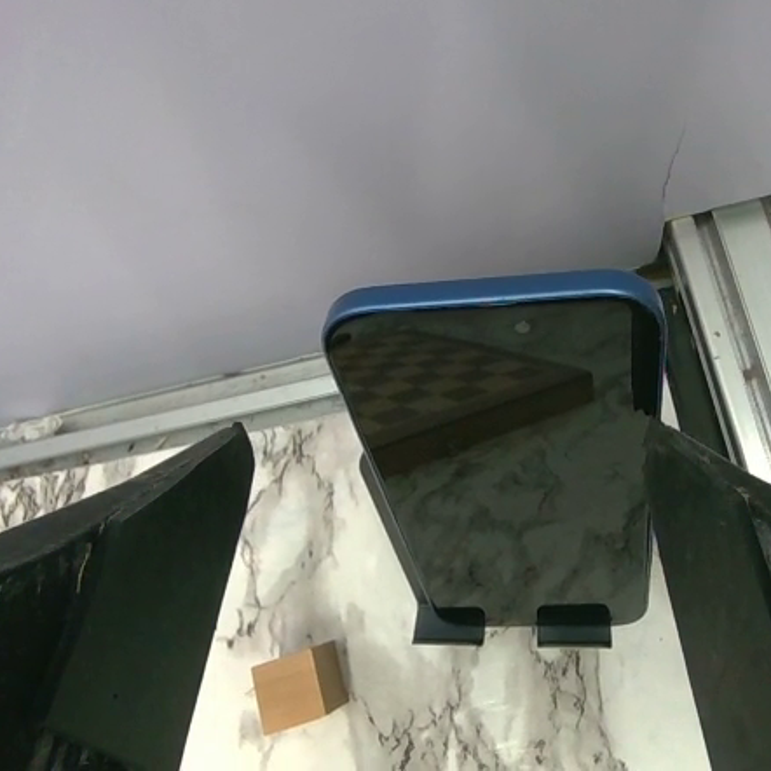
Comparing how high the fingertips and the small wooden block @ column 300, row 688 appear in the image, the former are higher.
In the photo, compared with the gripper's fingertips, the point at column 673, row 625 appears lower.
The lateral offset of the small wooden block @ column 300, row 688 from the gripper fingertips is 5.8 centimetres left.
